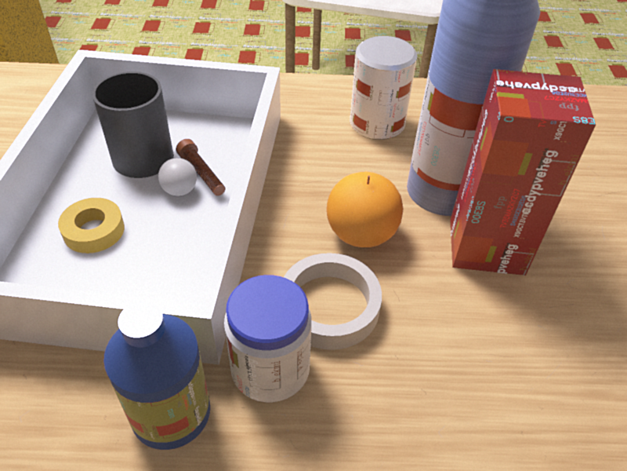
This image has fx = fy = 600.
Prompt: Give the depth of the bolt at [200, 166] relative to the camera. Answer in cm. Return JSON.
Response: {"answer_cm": 70.7}

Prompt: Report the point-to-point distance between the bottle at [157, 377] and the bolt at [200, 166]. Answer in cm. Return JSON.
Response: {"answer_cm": 33.3}

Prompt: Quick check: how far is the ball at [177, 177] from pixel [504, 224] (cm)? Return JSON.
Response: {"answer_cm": 35.1}

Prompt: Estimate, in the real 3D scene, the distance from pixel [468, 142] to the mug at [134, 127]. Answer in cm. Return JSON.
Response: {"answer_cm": 36.0}

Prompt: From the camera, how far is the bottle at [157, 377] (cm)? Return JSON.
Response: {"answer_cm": 42.9}

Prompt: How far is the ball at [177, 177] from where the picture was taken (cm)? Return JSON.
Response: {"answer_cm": 66.9}

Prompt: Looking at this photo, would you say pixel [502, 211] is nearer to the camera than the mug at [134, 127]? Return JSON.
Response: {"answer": true}

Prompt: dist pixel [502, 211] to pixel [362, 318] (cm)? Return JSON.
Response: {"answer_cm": 16.8}

